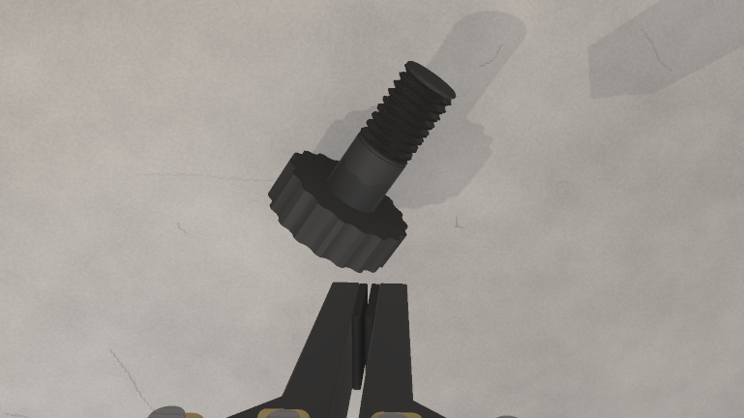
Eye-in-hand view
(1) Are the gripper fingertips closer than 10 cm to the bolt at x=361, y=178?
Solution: Yes.
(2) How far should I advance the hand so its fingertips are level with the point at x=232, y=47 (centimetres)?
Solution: 6.1 cm.
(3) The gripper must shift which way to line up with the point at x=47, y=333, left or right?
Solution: Left.
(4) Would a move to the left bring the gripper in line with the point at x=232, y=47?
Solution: Yes.
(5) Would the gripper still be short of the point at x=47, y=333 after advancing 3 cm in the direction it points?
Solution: Yes.
